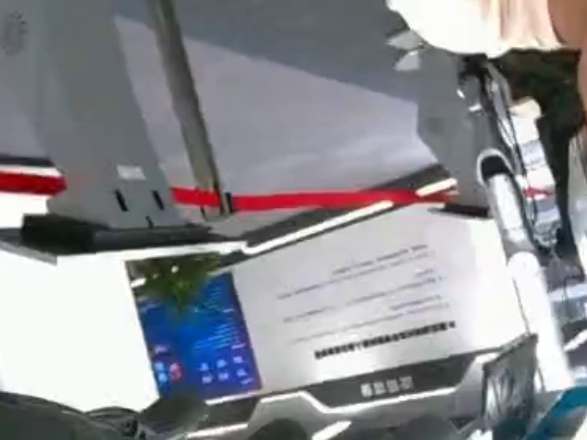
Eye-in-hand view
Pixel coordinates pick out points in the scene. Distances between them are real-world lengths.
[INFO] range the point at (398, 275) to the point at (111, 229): 6.62m.
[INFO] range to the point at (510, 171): 1.99m.
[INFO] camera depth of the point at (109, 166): 1.40m.
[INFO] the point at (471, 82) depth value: 2.11m.
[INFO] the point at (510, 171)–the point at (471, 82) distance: 0.31m.
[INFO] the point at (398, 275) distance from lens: 7.73m.
